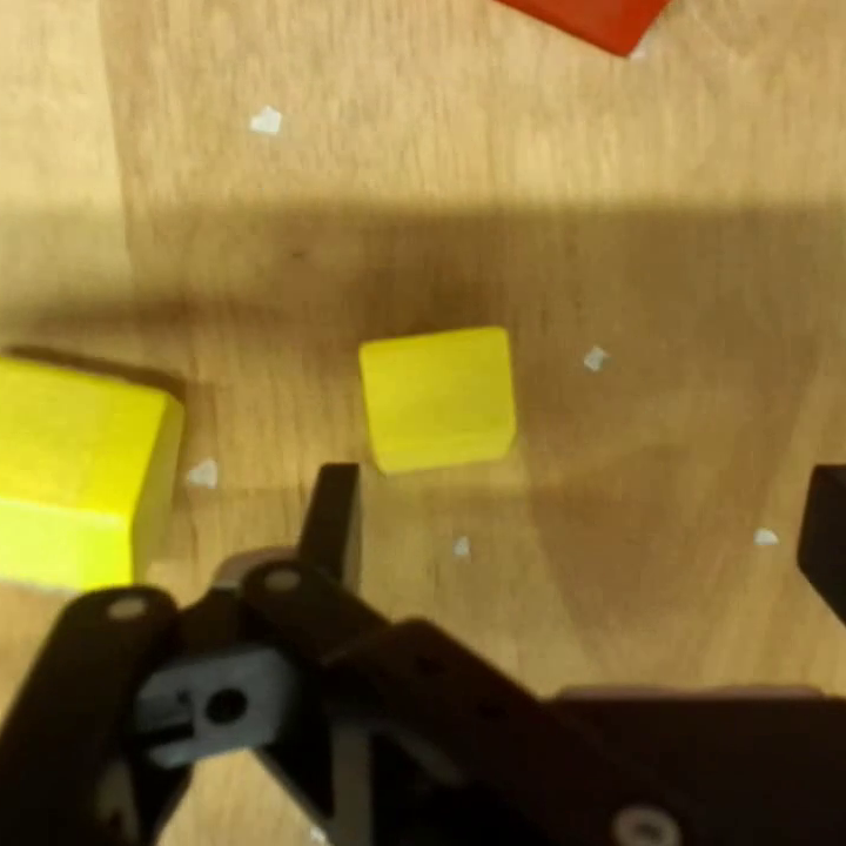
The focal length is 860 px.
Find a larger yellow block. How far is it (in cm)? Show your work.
Pixel: (29, 470)
Edge pixels: (6, 581), (50, 363)
Apparent span = √((50 - 6)² + (581 - 363)²) = 222 px
True span ≈ 4.1 cm
Depth = focal length · true span / apparent span = 860 · 4.1 / 222 = 15.9 cm
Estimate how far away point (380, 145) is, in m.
0.169
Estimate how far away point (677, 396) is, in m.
0.187
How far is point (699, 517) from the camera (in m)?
0.195
